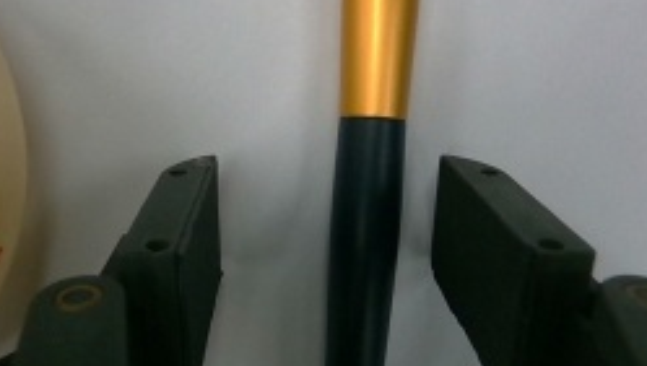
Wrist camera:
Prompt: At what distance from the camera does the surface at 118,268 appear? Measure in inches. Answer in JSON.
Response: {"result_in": 2.6}

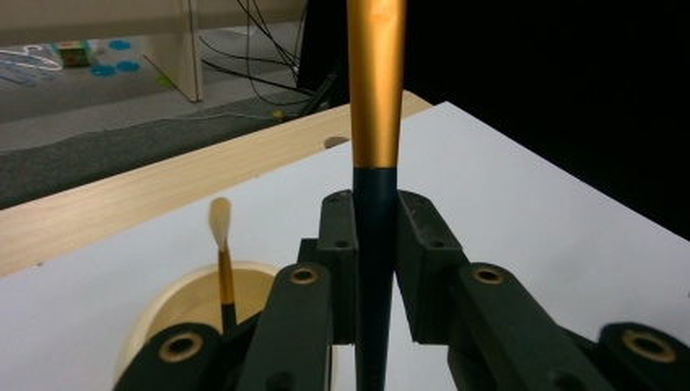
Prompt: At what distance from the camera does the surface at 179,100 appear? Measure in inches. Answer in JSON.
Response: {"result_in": 63.3}

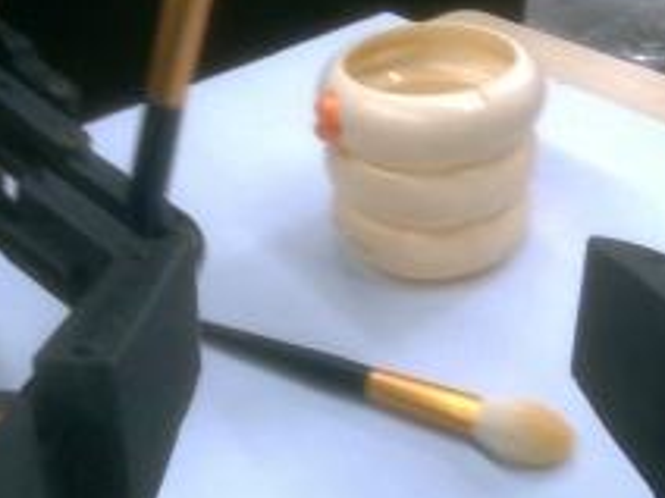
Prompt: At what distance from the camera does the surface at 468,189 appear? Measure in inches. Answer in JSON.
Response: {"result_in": 11.7}

